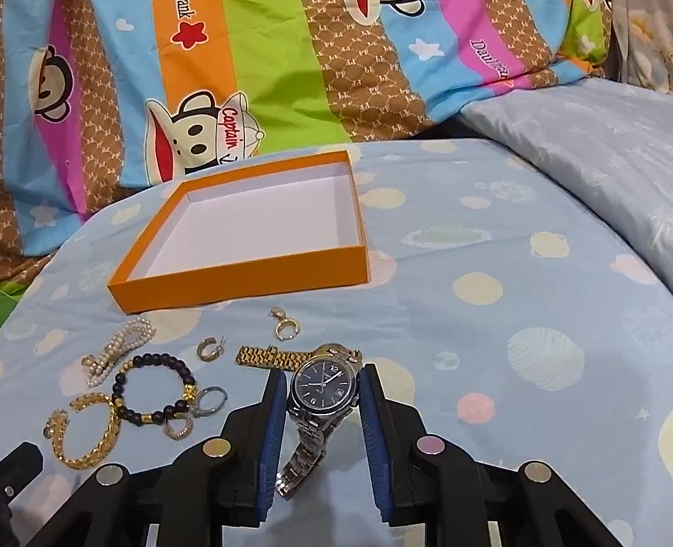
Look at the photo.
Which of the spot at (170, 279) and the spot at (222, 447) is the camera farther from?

The spot at (170, 279).

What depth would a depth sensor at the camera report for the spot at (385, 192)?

364 mm.

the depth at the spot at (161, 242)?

344 mm.

